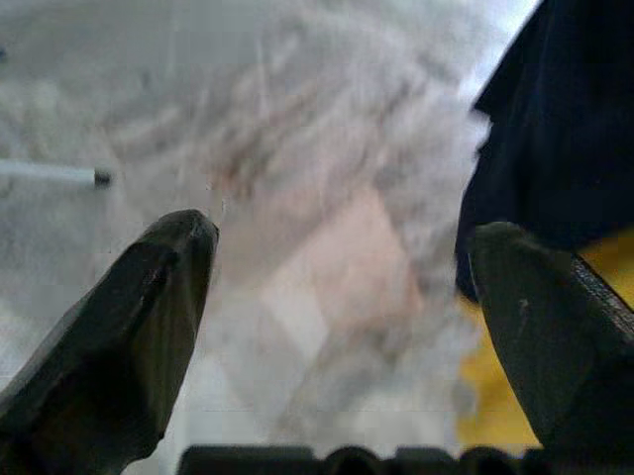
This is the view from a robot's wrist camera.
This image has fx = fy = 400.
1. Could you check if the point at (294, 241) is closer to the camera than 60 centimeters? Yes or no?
no
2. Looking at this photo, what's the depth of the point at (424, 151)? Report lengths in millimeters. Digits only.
1089
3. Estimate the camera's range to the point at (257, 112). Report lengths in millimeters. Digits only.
1101
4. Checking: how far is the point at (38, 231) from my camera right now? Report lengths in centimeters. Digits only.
83.5
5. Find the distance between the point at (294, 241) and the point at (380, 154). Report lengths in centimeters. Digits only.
36.3
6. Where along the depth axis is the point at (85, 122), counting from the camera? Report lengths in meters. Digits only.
1.004
